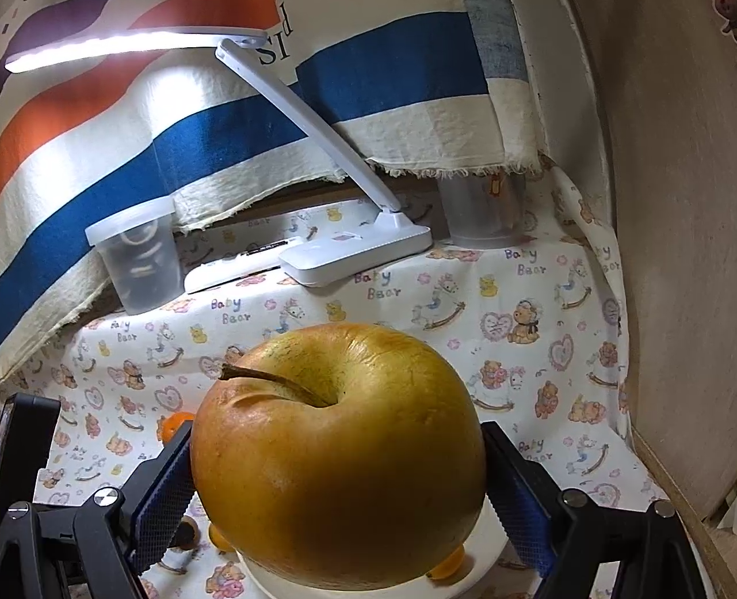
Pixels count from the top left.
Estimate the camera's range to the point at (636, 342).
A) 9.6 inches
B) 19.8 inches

A)

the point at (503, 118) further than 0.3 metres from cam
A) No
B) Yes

A)

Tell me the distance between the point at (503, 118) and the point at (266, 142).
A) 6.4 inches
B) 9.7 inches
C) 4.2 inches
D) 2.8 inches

B)

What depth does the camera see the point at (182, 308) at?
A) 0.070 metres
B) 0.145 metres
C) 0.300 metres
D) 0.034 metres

C)

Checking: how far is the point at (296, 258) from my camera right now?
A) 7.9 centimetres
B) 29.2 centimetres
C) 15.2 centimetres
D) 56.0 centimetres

B)

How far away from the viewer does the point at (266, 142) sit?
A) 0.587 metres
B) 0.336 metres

B)

